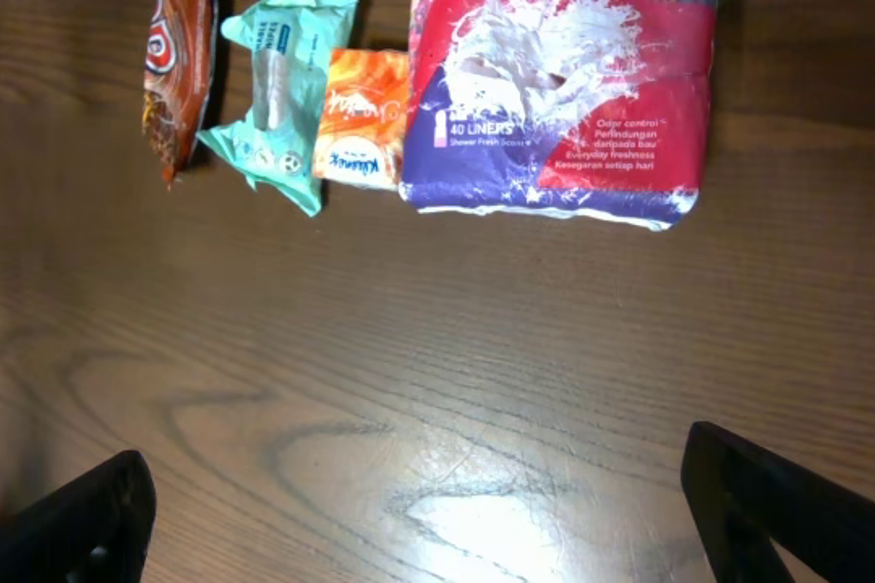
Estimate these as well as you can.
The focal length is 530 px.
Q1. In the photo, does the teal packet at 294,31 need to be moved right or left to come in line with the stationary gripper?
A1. right

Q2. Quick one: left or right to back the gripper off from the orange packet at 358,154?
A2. right

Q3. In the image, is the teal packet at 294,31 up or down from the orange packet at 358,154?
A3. up

